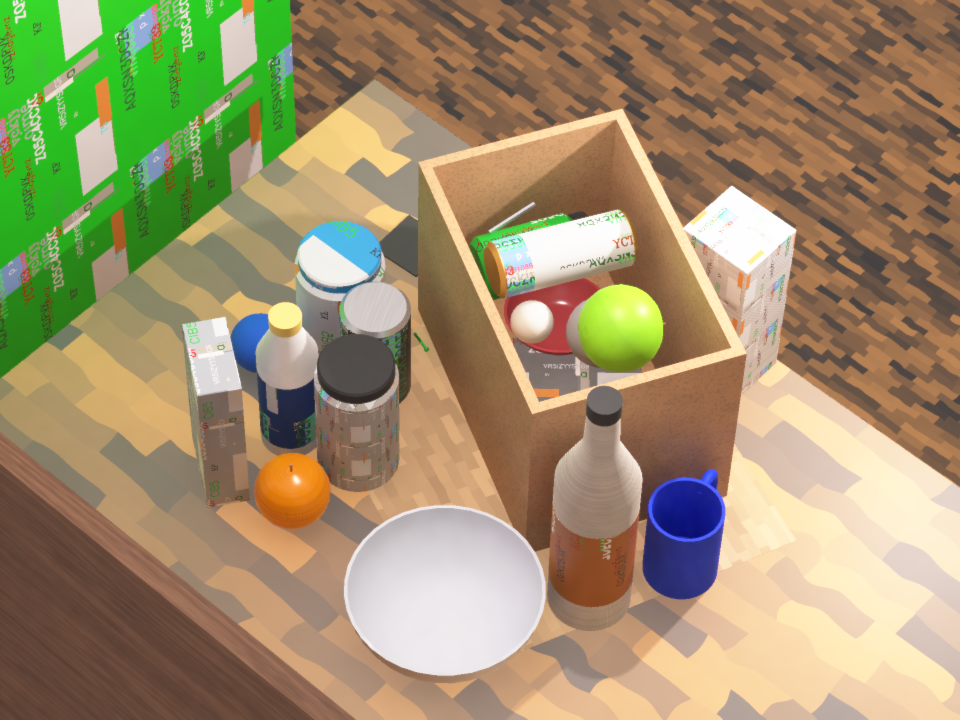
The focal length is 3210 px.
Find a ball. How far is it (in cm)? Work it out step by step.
Position in the image: (532, 321)
Edge pixels: (516, 307), (546, 336)
Size in pixels = sqrt((546 - 516)**2 + (336 - 307)**2) = 42 px
True size ~ 3.8 cm
Distance from the camera = focal length * true size / size in pixels = 3210 * 3.8 / 42 = 290.4 cm
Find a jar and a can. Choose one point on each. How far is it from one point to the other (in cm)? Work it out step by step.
Jar: at (357, 412), depth ~ 286.7 cm
Can: at (560, 253), depth ~ 290.4 cm
Gap in the image plane ~ 23.2 cm
Depth gap = 290.4 - 286.7 = 3.7 cm
Distance = sqrt(gap in the image plane**2 + depth gap**2) = sqrt(23.2**2 + 3.7**2) = 23.5 cm
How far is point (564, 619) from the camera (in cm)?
288.7
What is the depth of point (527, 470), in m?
2.835
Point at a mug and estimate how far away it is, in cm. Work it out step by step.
Position in the image: (684, 536)
Edge pixels: (677, 598), (690, 478)
Size in pixels = sqrt((690 - 677)**2 + (598 - 478)**2) = 121 px
True size ~ 11.1 cm
Distance from the camera = focal length * true size / size in pixels = 3210 * 11.1 / 121 = 294.5 cm
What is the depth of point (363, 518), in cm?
295.7
